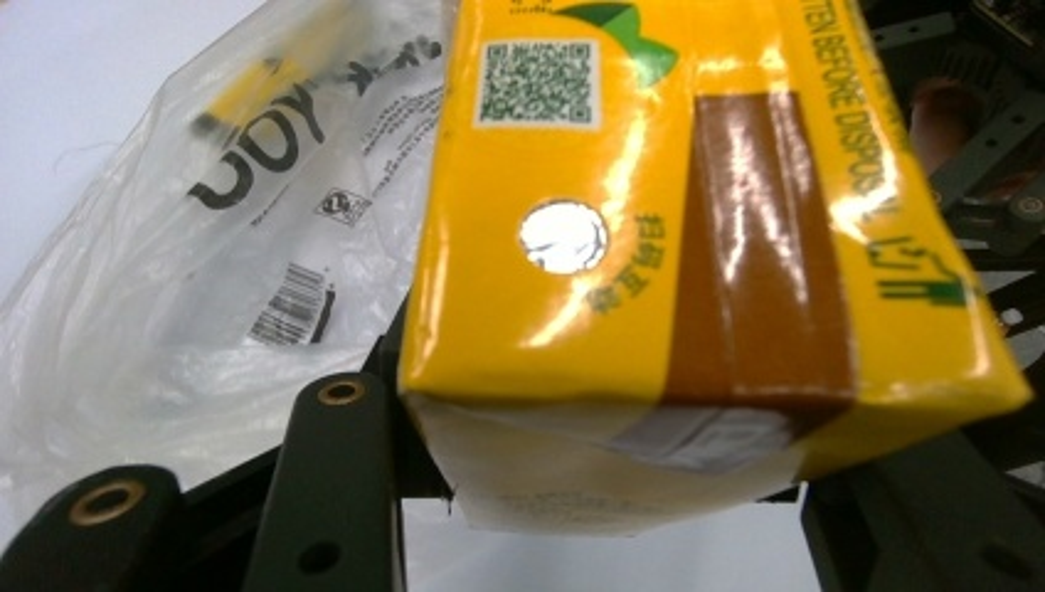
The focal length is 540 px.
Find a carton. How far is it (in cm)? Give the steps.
Location: (691, 235)
Edge pixels: (417, 267), (967, 267)
Apparent span = 967 - 417 = 550 px
Actual span ≈ 5.1 cm
Depth = focal length · actual span / apparent span = 540 · 5.1 / 550 = 5.0 cm
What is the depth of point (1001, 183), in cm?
16.4
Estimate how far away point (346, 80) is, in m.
0.254
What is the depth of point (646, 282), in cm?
4.9
